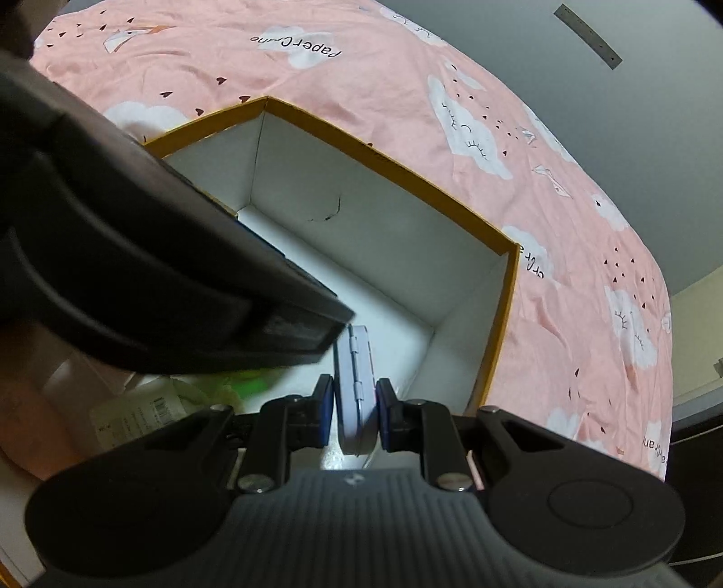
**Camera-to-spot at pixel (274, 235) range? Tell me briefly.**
28.7 cm from the camera.

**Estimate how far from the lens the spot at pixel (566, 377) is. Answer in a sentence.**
It's 27.8 cm away.

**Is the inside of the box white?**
Yes, the inside of the box is white.

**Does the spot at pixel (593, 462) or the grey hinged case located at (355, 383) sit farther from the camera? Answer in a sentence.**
The more distant is the grey hinged case located at (355, 383).

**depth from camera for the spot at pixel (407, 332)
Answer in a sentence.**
It's about 27.9 cm away.

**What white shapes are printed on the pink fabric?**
Clouds

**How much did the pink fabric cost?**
I can't tell what the fabric cost from the photo.

